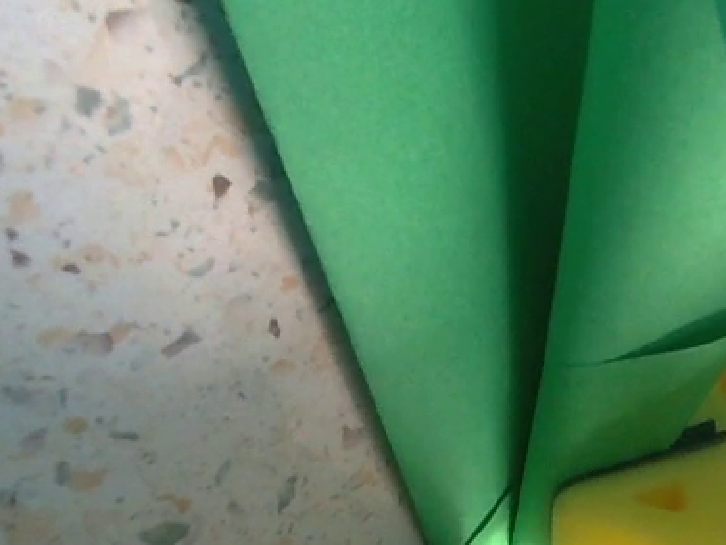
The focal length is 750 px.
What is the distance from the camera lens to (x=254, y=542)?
7.4cm

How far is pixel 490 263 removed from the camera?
3.05 inches

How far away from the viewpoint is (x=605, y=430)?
0.261ft

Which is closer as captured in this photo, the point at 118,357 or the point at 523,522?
the point at 118,357

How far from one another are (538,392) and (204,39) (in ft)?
0.16

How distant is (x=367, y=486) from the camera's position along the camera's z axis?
0.269 feet

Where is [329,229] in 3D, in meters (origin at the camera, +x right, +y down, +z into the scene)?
(-0.003, -0.004, 0.071)

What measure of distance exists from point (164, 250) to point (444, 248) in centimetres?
2.6

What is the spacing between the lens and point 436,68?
69 mm

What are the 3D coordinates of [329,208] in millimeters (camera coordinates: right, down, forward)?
(-3, -6, 70)

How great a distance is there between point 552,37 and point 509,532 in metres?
0.06

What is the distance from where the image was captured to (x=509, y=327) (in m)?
0.08

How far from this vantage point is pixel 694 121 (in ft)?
0.20

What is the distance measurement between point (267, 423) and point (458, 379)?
0.068 feet

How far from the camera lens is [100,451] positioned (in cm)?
6.4

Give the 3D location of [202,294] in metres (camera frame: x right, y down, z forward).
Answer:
(-0.014, 0.002, 0.068)

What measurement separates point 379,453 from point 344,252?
0.03 meters

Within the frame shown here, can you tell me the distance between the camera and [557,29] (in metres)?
0.07

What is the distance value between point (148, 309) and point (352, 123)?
2.4 cm

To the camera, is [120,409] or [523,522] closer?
[120,409]
